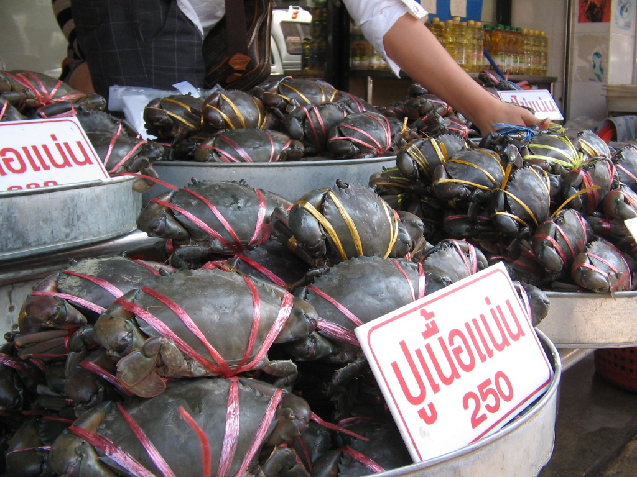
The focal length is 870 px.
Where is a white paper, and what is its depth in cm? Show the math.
Pixel: (456, 363)
Edges: (393, 416), (523, 307)
Size in pixels = √((523 - 393)² + (416 - 307)²) = 170 px
Physical size ≈ 12.6 cm
Distance from the camera = focal length · physical size / size in pixels = 870 · 12.6 / 170 = 64.5 cm
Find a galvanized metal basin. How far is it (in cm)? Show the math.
Pixel: (272, 175)
Edges: (144, 194), (394, 165)
Size in pixels = √((394 - 144)² + (194 - 165)²) = 252 px
Physical size ≈ 29.0 cm
Distance from the camera = focal length · physical size / size in pixels = 870 · 29.0 / 252 = 100.1 cm
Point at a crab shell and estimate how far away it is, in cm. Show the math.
Pixel: (209, 315)
Edges: (100, 343), (308, 305)
Size in pixels = √((308 - 100)² + (343 - 305)²) = 211 px
Physical size ≈ 14.4 cm
Distance from the camera = focal length · physical size / size in pixels = 870 · 14.4 / 211 = 59.4 cm
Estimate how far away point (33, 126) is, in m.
0.899
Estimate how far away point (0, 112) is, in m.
1.004
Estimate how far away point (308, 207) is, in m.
0.746
